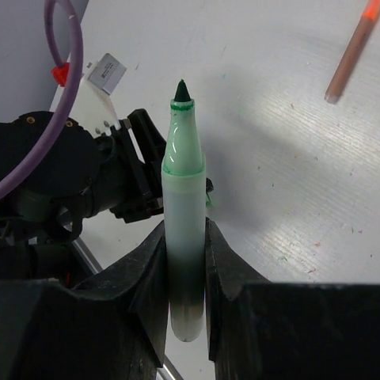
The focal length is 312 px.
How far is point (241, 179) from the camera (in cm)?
36.6
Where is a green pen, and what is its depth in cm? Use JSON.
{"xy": [182, 182], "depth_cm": 9.6}
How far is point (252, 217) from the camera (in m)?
0.35
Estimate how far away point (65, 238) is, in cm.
22.0
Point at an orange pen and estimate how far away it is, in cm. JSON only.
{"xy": [353, 51], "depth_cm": 29.4}
